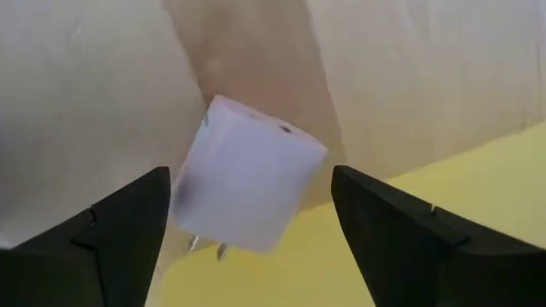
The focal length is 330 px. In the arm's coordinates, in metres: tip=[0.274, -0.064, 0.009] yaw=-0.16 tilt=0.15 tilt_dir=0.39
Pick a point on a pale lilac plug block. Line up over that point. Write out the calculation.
Pale lilac plug block: pixel (246, 176)
Going straight down, the gripper lands at: (258, 182)
Gap right in the picture ≈ -0.005 m
Gap up in the picture ≈ 0.005 m
Picture right, in the arm's axes = (cos(yaw), sin(yaw)) = (cos(-0.16), sin(-0.16)) = (0.987, -0.159)
Picture up, in the arm's axes = (-sin(yaw), cos(yaw)) = (0.159, 0.987)
Move = gap right * picture right + gap up * picture up = -0.005 * (0.987, -0.159) + 0.005 * (0.159, 0.987) = (-0.004, 0.006) m
Target = tip + move = (0.274, -0.064) + (-0.004, 0.006) = (0.270, -0.058) m
Distance to move = sqrt((-0.004)^2 + 0.006^2) = 0.007 m
Already lined up (within 0.02 m)? 0.007 < 0.02, so yes
